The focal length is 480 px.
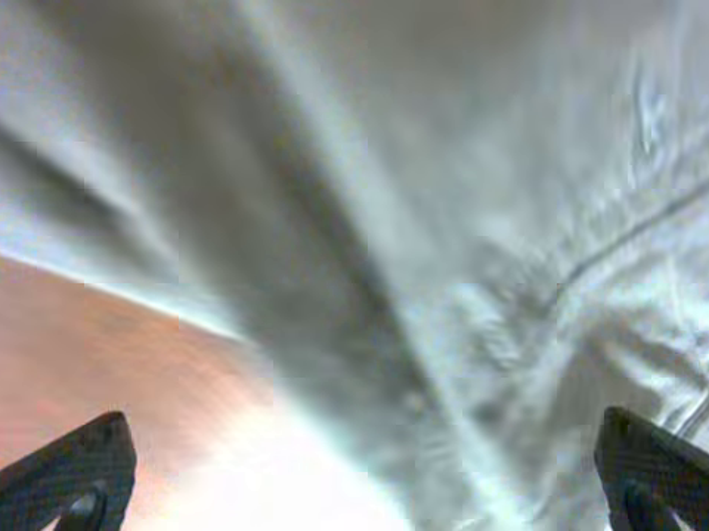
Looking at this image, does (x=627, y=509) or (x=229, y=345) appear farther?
(x=229, y=345)

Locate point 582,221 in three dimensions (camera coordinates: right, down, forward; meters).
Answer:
(0.077, -0.015, 0.159)

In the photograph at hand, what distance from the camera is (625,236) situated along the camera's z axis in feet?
0.534

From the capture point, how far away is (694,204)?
6.41 inches

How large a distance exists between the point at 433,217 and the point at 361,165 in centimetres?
2.8

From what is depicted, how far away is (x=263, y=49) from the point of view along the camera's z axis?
133mm

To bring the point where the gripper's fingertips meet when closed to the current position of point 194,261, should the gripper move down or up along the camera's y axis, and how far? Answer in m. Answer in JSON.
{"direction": "up", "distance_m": 0.035}

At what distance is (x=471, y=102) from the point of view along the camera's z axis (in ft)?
0.471

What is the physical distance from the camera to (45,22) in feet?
0.408

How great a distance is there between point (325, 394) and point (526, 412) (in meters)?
0.076

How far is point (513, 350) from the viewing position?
17.0 cm

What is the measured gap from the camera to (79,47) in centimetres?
12.7

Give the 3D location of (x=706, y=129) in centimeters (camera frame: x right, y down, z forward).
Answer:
(11.8, -4.6, 15.6)

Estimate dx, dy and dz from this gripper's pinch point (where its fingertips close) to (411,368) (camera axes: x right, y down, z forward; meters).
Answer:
(0.018, 0.002, 0.071)

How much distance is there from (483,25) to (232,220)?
93mm

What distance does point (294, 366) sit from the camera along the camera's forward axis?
161 millimetres

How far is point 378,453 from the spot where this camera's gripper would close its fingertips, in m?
0.087

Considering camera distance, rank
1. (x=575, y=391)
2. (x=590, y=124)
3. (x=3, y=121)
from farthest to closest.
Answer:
(x=575, y=391), (x=590, y=124), (x=3, y=121)

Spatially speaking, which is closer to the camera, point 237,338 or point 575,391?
point 237,338

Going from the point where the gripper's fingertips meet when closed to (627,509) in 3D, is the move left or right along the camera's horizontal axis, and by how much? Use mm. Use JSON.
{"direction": "right", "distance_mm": 47}

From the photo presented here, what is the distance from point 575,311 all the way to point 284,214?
107mm

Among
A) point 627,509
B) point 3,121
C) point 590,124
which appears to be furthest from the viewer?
point 590,124

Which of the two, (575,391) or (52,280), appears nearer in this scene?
(52,280)

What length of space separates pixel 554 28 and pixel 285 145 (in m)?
0.087

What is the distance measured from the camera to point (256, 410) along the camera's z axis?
163 mm

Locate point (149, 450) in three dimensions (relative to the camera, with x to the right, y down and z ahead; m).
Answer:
(-0.069, 0.062, 0.162)

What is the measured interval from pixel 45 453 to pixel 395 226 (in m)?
0.106
